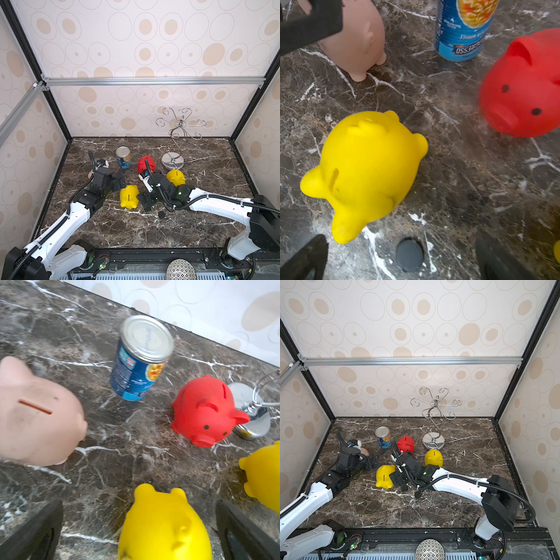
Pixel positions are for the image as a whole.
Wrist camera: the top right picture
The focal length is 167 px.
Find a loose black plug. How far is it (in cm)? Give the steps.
Location: (409, 254)
Edges: (395, 253), (424, 256)
Size in the image = √((424 - 395)² + (256 - 253)²) = 29 px
Real size ≈ 3.6 cm
Distance from the camera = focal length · real size / size in the image = 167 · 3.6 / 29 = 20.7 cm
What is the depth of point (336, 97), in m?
0.294
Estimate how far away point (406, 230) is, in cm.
21.9
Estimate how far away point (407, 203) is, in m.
0.229
